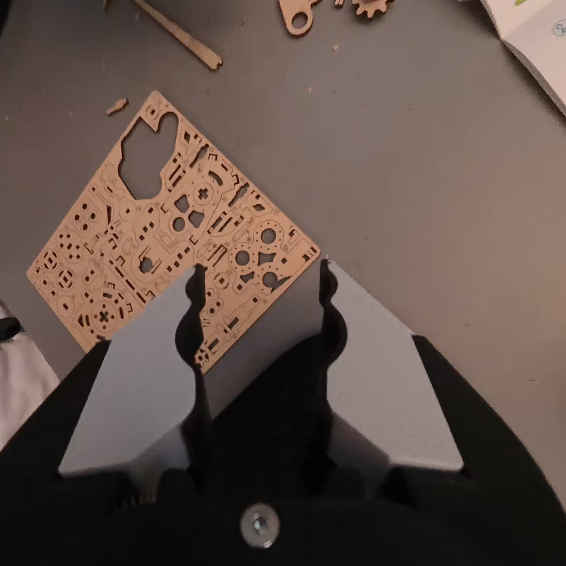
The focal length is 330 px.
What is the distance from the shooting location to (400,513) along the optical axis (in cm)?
5.1

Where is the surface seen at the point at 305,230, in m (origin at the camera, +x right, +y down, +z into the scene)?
(0.013, -0.032, 0.209)

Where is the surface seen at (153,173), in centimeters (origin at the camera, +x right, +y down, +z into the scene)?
(-9.4, -7.9, 23.8)

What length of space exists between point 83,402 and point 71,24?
318 mm

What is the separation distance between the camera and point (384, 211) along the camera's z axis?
7.74 inches

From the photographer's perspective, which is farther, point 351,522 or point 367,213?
point 367,213

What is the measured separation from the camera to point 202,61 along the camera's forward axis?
0.227m

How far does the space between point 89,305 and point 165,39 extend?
0.657 ft

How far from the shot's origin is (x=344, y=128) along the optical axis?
20.3 centimetres

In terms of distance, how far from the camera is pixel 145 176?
0.240m

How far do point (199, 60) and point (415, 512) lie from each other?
0.269 meters

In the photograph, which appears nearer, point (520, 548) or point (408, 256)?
point (520, 548)

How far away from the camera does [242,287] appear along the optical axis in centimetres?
21.7

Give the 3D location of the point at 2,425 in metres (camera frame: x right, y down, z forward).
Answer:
(-0.261, 0.132, 0.291)

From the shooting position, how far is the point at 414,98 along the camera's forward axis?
0.193 m

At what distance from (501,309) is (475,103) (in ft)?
0.360

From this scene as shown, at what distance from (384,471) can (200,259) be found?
0.610ft

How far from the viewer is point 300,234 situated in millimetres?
207

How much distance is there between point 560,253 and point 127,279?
0.262m

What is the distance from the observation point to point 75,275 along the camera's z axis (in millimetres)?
253
